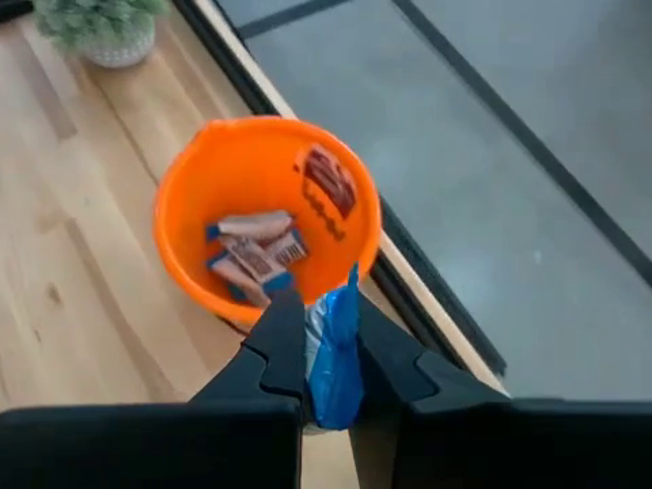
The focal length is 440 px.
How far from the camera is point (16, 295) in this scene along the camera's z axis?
403mm

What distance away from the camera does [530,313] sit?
4.565 feet

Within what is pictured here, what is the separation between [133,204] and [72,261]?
0.275ft

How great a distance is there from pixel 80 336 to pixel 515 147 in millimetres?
1589

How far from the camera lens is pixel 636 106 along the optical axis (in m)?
1.785

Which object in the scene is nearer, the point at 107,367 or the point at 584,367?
the point at 107,367

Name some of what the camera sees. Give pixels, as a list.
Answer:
- blue-and-white candy bar (334, 359)

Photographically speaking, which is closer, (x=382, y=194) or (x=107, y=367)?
(x=107, y=367)

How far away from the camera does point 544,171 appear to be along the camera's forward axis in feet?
5.266

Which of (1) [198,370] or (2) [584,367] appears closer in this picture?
(1) [198,370]

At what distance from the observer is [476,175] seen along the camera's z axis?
1556mm

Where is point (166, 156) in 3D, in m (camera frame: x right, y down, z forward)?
(-0.178, -0.098, 0.480)

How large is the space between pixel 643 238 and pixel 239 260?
1621mm

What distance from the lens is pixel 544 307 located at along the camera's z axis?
1.404 m

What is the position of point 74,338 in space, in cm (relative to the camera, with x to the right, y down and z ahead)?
(-23.6, 8.9, 39.6)

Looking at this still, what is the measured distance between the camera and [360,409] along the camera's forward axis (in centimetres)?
8.2

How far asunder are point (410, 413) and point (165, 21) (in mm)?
626

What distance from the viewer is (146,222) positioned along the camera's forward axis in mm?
449
